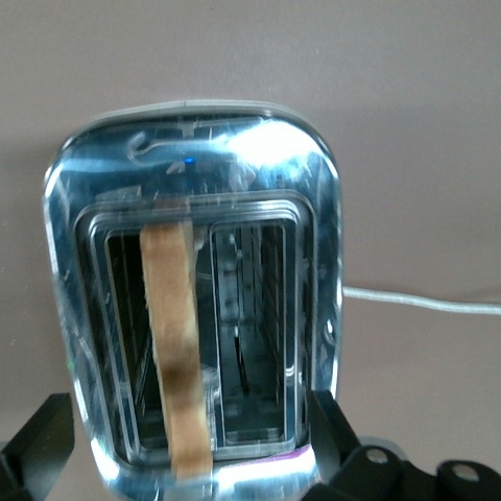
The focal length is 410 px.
The width across the toast seen at (172,334) works out to 2.2 centimeters.
The depth of the toast seen at (172,334) is 19.8 centimeters.
